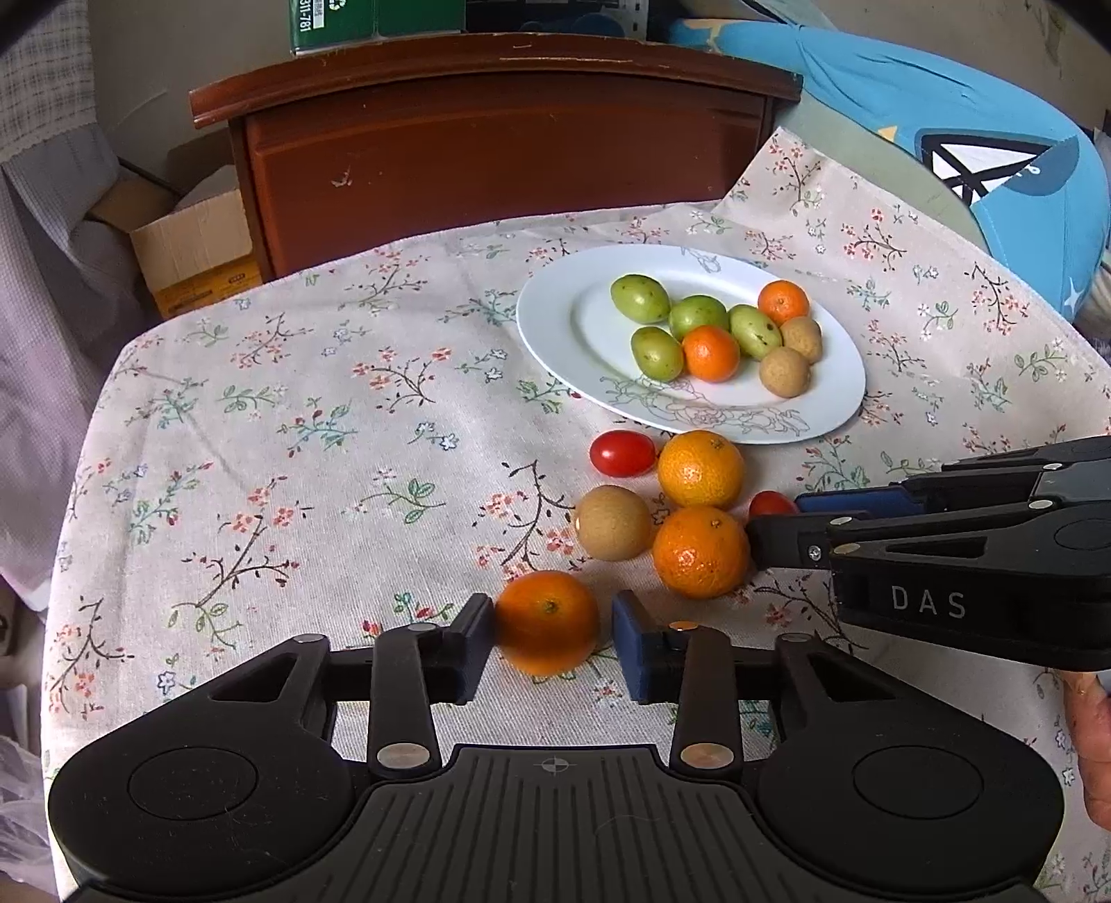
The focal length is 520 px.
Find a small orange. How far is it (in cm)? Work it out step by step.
Pixel: (700, 550)
Edges: (685, 595), (718, 509)
Span in the image = √((718 − 685)² + (595 − 509)²) = 92 px
Actual span ≈ 3.2 cm
Depth = focal length × actual span / span in the image = 520 × 3.2 / 92 = 18.1 cm
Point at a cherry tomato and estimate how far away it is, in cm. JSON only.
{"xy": [619, 453], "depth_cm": 20.7}
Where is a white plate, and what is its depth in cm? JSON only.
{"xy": [569, 321], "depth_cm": 28.1}
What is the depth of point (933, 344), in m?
0.31
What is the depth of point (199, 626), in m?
0.16
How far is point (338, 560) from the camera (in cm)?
18.2
